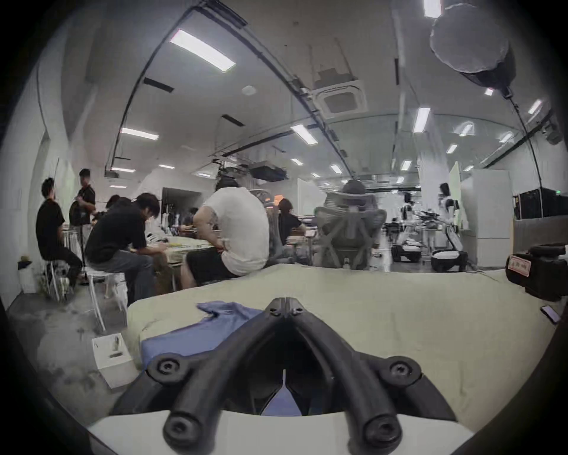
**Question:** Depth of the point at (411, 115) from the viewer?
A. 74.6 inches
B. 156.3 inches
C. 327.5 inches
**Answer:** B.

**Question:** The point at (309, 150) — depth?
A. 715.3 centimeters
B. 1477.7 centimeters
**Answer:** A.

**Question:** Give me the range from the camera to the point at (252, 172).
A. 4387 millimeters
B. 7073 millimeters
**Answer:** B.

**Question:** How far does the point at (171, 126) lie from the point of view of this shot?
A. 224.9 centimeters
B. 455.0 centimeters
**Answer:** B.

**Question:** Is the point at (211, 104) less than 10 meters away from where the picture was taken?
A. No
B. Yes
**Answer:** B.

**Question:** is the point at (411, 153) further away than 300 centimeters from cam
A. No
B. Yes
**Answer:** B.

